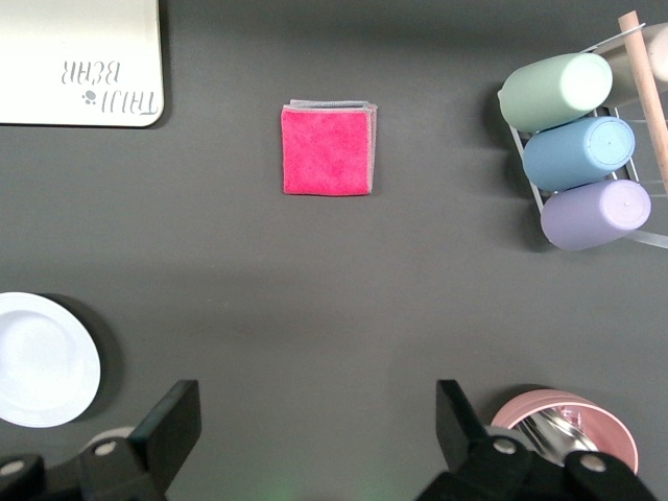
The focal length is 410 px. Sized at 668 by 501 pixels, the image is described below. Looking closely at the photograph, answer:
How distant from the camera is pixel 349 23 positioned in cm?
52.3

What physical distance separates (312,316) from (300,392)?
129mm

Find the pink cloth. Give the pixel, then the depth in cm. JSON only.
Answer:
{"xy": [326, 149], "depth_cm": 54.1}

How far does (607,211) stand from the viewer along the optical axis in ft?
1.348

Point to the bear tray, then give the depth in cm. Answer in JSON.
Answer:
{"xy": [78, 63], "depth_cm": 54.8}

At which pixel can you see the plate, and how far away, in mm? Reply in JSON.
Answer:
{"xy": [42, 360], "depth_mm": 633}

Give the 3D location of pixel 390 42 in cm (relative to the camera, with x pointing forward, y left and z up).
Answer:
(52.5, -7.0, 27.4)

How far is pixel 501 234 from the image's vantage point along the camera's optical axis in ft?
1.867

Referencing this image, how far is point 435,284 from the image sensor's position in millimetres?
588

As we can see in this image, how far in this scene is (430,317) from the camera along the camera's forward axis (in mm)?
598

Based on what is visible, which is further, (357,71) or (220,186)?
(220,186)

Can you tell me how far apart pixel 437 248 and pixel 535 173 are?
162mm

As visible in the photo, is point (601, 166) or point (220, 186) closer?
point (601, 166)

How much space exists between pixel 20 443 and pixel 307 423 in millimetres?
495

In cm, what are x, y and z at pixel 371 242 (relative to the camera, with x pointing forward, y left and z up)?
(58.0, -4.9, 1.3)

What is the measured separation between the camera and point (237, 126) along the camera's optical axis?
0.556 meters

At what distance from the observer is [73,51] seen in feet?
1.788

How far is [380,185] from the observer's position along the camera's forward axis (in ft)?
1.846

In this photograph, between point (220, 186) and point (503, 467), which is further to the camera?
point (220, 186)

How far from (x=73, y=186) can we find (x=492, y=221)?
60.5cm
